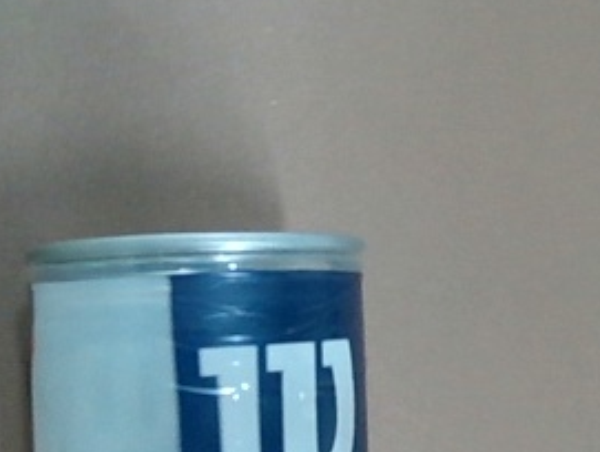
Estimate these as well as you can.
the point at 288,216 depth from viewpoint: 240 millimeters
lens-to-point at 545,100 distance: 269 millimeters
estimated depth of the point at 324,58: 249 millimeters
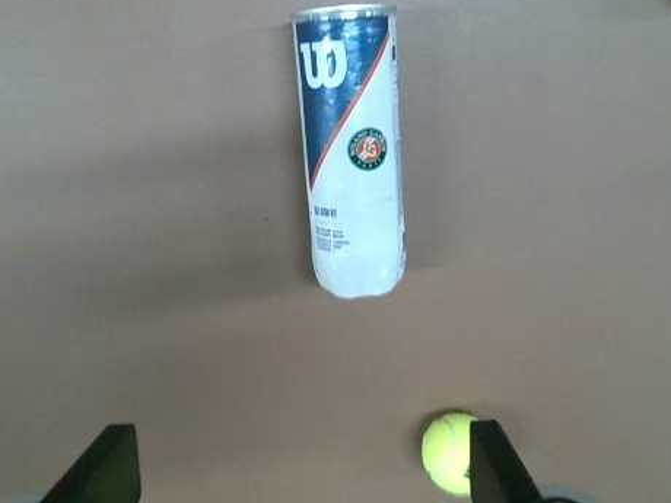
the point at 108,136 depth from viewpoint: 454 millimeters
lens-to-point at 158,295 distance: 502 millimeters
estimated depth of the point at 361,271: 420 millimeters
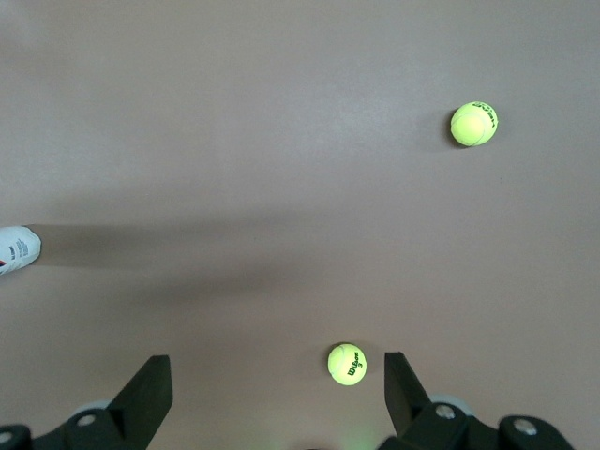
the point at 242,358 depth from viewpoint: 674 millimeters
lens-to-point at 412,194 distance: 609 millimeters
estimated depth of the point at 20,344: 677 millimeters
